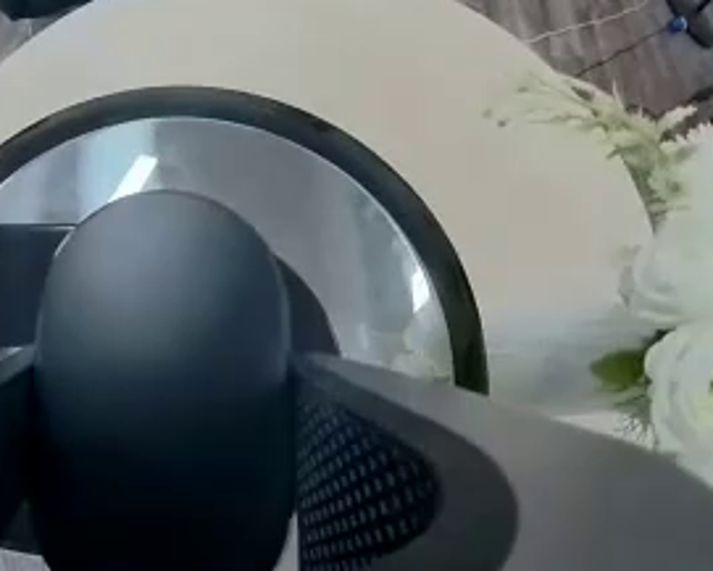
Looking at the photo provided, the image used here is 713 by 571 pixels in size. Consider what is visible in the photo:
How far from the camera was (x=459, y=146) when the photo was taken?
484 mm

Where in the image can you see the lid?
(345, 188)

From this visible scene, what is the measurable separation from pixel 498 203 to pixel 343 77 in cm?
23.4

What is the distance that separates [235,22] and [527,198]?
1.394 feet

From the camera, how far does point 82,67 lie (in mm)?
354

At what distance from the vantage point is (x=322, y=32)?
45.7cm

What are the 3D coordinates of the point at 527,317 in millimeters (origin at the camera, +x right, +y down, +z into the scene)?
(187, 39, 477)

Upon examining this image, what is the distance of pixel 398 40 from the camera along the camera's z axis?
0.486 meters

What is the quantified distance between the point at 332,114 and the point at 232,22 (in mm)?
186

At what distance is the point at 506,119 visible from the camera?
512 millimetres

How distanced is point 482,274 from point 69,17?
2.023 feet

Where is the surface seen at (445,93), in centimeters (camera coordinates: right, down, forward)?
(12.6, -22.8, 49.2)

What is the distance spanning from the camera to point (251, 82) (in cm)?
42.1

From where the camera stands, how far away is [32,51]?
0.330m

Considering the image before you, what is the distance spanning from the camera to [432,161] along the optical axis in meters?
0.470
